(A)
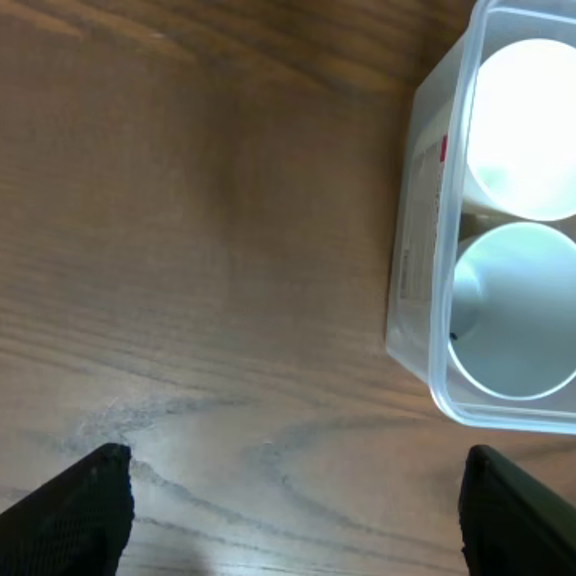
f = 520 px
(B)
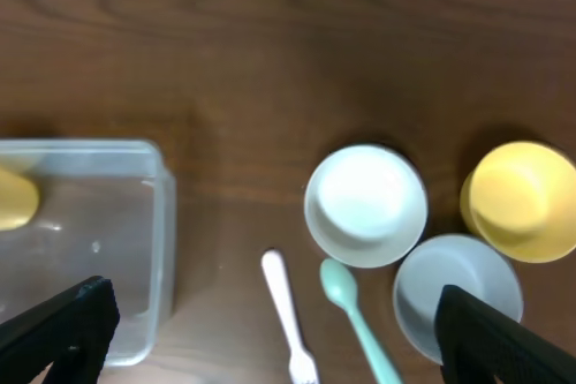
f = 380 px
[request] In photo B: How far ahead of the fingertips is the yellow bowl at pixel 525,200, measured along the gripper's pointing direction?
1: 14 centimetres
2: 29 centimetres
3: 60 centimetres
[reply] 2
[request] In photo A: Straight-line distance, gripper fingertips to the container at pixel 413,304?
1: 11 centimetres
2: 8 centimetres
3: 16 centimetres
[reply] 3
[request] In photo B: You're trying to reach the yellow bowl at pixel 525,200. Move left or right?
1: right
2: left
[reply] 1
